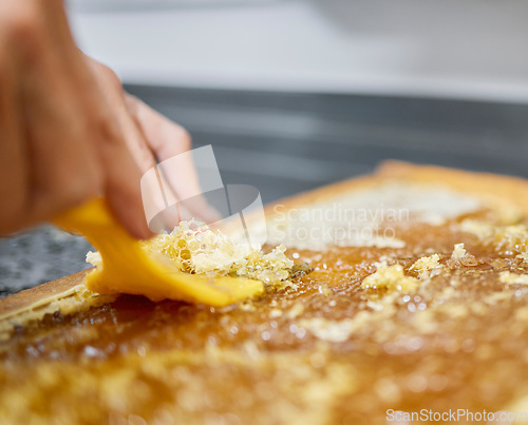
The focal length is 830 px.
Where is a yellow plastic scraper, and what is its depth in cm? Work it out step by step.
Position in the image: (143, 266)
Edges: (54, 219), (259, 293)
Span in the image = √((259 − 54)² + (293 − 219)²) = 218 px
True span ≈ 10.5 cm
Depth = focal length × true span / span in the image = 830 × 10.5 / 218 = 40.0 cm
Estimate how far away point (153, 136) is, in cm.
52.2
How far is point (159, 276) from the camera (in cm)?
39.8
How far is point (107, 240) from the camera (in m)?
0.38
